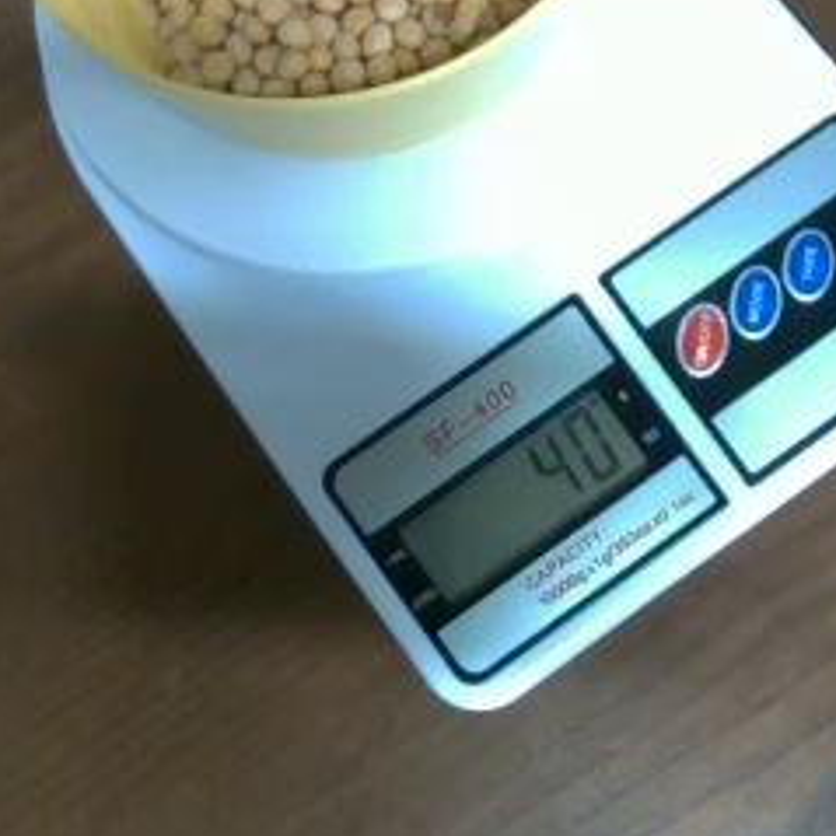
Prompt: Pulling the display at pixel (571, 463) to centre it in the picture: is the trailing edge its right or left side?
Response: right

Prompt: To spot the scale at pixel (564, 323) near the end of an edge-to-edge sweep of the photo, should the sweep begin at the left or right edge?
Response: left

